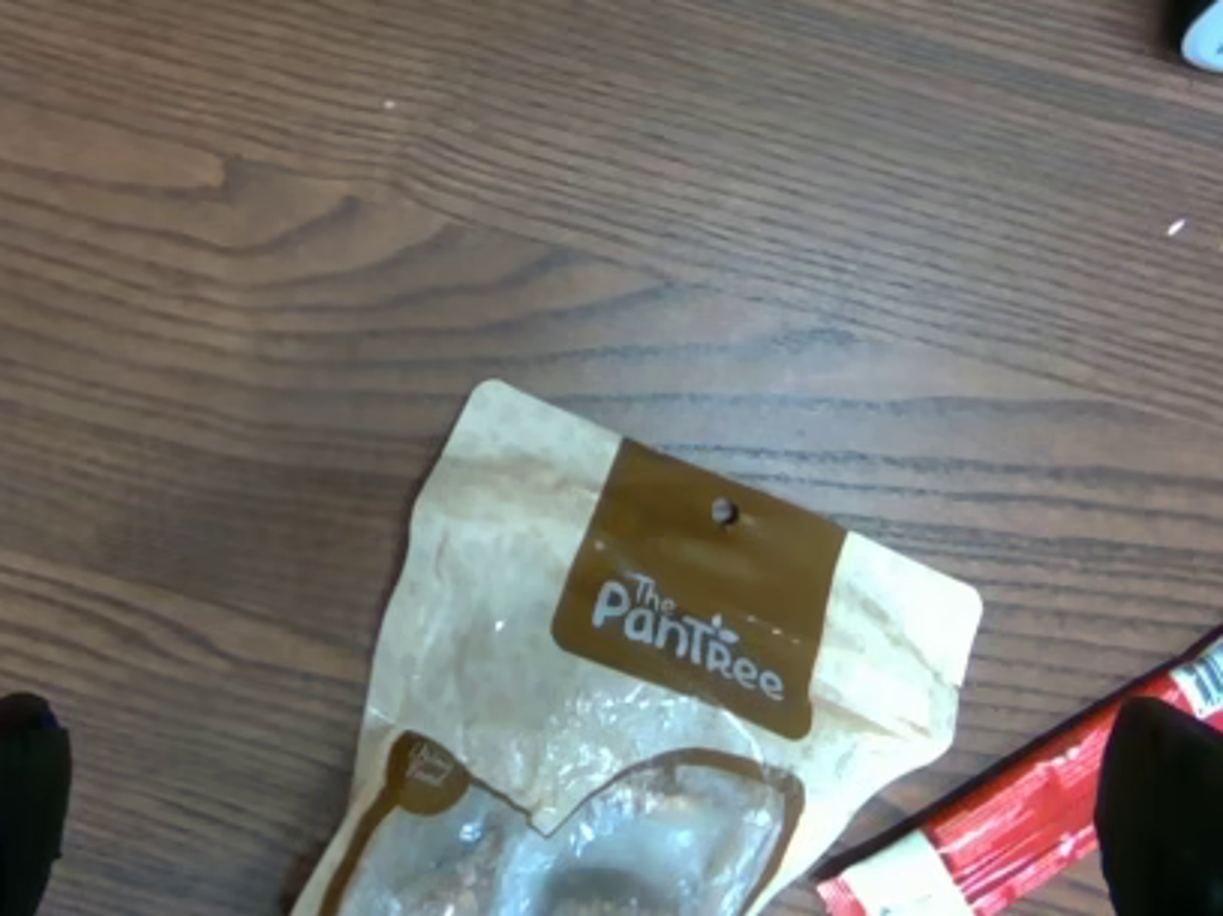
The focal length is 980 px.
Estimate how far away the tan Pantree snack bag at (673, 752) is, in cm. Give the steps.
Physical size ~ 13.5 cm
Opposite edges: (377, 659), (855, 810)
Size in pixels = sqrt((855 - 377)**2 + (810 - 659)**2) = 501 px
Distance from the camera = focal length * physical size / size in pixels = 980 * 13.5 / 501 = 26.4 cm
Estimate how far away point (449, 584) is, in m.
0.256
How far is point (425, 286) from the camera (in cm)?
28.3
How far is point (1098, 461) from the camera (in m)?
0.285
